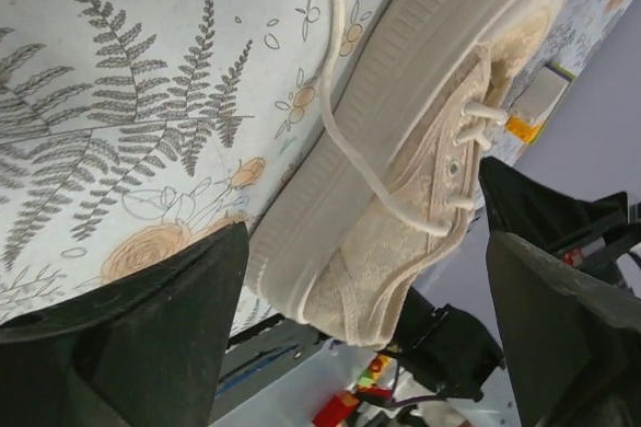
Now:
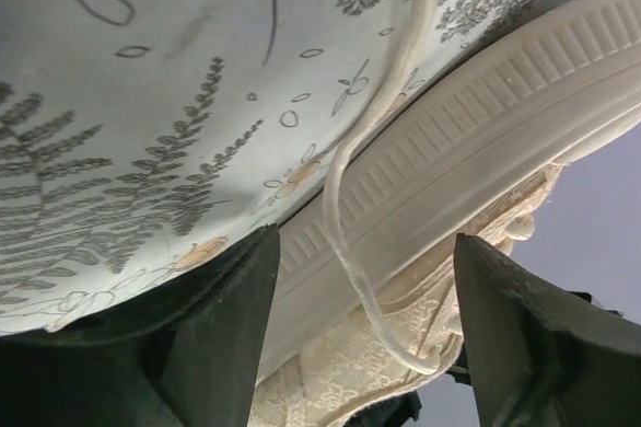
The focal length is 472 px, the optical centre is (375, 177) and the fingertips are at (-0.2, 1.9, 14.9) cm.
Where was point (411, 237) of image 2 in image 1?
[394, 129]
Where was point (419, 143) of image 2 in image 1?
[381, 59]
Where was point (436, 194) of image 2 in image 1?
[402, 91]
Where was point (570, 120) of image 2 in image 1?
[480, 8]
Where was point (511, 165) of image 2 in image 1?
[448, 52]
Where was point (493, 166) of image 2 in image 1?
[436, 57]
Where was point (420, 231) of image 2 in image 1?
[398, 122]
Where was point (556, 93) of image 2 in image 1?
out of view
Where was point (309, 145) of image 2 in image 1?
[297, 68]
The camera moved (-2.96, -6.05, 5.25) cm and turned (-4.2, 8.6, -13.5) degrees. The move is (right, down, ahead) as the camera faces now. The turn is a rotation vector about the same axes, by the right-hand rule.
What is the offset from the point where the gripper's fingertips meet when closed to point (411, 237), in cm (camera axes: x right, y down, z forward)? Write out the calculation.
In image 1: (394, 129)
Lens distortion: small
Without the rotation = (394, 129) rotated by (4.2, -8.6, 13.5) degrees = (338, 91)
Shift in y = 91 - 237 = -146 px
Pixels from centre = 91 - 177 = -86 px
Depth = (focal length · move down - pixels from centre · move ahead) / shift = (472 · (-6.05) - (-86) · 5.25) / (-146) = (-2855.6 - (-451.5)) / (-146) = -2404.1 / (-146) = 16.5 cm
Right of the camera = (x - centre x) · depth / focal length = (411 - 375) · 16.5 / 472 = 1.3 cm
Down from the camera = (y - centre y) · depth / focal length = (237 - 177) · 16.5 / 472 = 2.1 cm
From the fingertips = (right, down, depth) - fingertips = (1.3, 2.1, 16.5) - (-0.2, 1.9, 14.9) = (1.5, 0.2, 1.6) cm
If I closed now, would that point be between the fingertips? maybe
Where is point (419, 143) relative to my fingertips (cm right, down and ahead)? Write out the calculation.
In image 1: (381, 59)
Lens distortion: small
Without the rotation = (381, 59) rotated by (4.2, -8.6, 13.5) degrees = (342, 17)
Shift in y = 17 - 143 = -126 px
Pixels from centre = 17 - 177 = -160 px
Depth = (focal length · move down - pixels from centre · move ahead) / shift = (472 · (-6.05) - (-160) · 5.25) / (-126) = (-2855.6 - (-840)) / (-126) = -2015.6 / (-126) = 16.0 cm
Right of the camera = (x - centre x) · depth / focal length = (419 - 375) · 16.0 / 472 = 1.5 cm
Down from the camera = (y - centre y) · depth / focal length = (143 - 177) · 16.0 / 472 = -1.2 cm
From the fingertips = (right, down, depth) - fingertips = (1.5, -1.2, 16.0) - (-0.2, 1.9, 14.9) = (1.7, -3.1, 1.1) cm
If I closed now, would that point be between the fingertips? no
